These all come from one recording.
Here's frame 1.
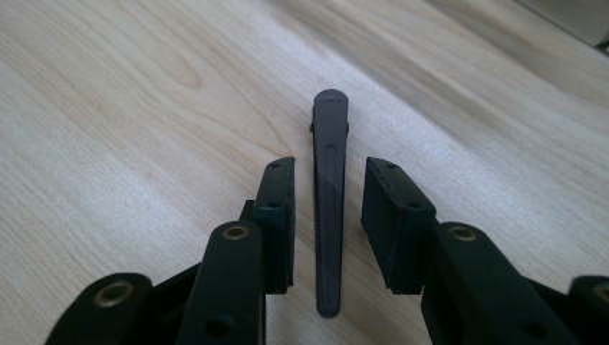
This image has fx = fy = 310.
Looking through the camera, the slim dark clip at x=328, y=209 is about 11.0 cm away.
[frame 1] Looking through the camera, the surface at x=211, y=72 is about 12.7 cm away.
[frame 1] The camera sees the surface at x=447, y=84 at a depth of 12.1 cm.
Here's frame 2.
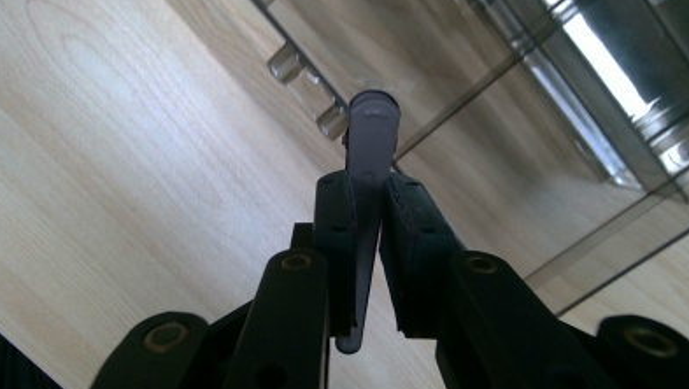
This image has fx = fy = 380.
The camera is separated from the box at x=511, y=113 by 17.5 cm.
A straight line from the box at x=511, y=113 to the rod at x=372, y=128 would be 11.3 cm long.
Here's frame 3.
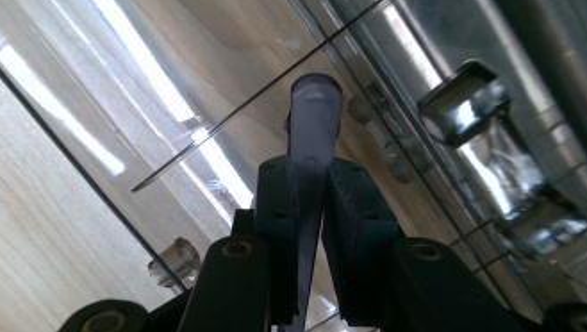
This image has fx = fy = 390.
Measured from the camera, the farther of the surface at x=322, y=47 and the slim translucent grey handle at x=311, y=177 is the surface at x=322, y=47.
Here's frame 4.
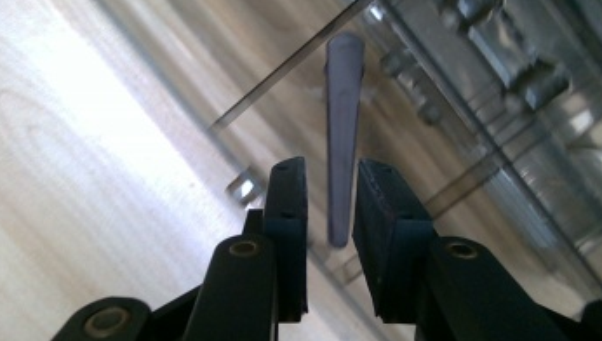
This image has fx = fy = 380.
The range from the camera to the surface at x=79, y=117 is 17.7 cm.
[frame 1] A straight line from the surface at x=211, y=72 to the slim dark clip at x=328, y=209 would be 7.3 cm long.
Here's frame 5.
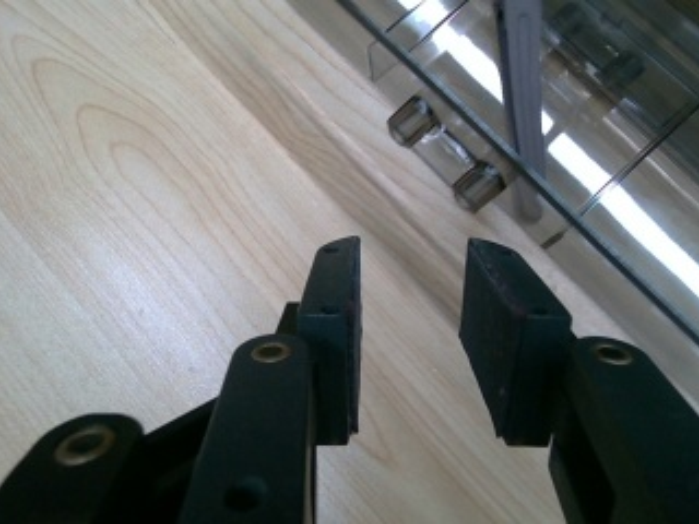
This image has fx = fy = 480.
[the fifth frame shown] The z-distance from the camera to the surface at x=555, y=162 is 17.0 cm.
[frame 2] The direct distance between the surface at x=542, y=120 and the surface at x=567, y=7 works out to 4.9 cm.
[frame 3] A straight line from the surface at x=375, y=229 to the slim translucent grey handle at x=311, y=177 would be 2.6 cm long.
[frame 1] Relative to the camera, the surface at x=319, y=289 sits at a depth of 10.7 cm.
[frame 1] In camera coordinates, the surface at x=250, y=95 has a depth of 12.5 cm.
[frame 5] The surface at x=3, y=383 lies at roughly 16.6 cm from the camera.
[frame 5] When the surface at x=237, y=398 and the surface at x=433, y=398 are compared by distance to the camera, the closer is the surface at x=237, y=398.
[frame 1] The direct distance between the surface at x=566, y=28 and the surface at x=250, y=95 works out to 12.8 cm.
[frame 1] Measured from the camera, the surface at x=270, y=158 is 12.0 cm away.
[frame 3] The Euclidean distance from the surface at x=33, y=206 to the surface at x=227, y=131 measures 8.6 cm.
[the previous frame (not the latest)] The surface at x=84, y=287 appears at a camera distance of 18.5 cm.
